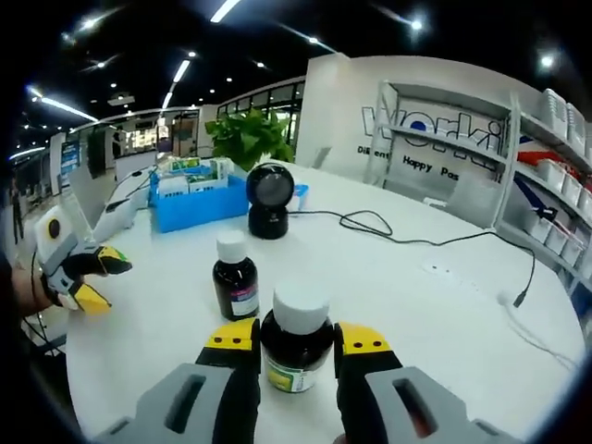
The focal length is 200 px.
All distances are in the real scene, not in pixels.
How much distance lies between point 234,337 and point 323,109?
3.389m

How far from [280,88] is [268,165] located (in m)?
4.712

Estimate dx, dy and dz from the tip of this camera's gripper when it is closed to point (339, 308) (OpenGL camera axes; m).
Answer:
(0.032, -0.046, -0.104)

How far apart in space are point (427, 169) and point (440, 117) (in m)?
0.715

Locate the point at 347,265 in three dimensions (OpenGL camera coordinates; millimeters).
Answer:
(71, -62, -316)

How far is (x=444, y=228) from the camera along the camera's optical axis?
529 mm

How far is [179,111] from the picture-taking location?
4511 mm

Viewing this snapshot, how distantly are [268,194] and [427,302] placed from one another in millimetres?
322

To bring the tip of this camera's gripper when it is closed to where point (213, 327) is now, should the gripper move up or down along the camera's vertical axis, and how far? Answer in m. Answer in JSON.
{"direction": "down", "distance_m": 0.056}

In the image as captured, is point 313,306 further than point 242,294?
No

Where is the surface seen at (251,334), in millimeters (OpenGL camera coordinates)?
(-26, -51, -82)

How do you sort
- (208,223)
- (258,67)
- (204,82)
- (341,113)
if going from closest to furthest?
1. (208,223)
2. (341,113)
3. (258,67)
4. (204,82)

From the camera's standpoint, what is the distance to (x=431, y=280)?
0.937ft

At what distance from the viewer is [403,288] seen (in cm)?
27.0

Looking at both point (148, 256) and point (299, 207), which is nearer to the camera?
point (148, 256)

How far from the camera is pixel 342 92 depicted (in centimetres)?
246.4

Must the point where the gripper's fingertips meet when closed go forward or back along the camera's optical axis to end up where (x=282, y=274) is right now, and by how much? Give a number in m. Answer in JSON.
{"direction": "forward", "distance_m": 0.156}

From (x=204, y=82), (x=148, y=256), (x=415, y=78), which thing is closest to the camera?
(x=148, y=256)

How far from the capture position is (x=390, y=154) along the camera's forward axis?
2305 millimetres

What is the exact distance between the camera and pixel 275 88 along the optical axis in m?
3.864

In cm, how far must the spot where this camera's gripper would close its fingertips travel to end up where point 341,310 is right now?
11.8

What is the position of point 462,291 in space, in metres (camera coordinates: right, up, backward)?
(0.283, -0.114, -0.254)

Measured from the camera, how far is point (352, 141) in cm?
265.3

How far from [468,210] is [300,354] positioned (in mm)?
1735

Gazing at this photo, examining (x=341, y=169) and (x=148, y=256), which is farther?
(x=341, y=169)

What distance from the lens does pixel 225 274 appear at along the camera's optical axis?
171 millimetres
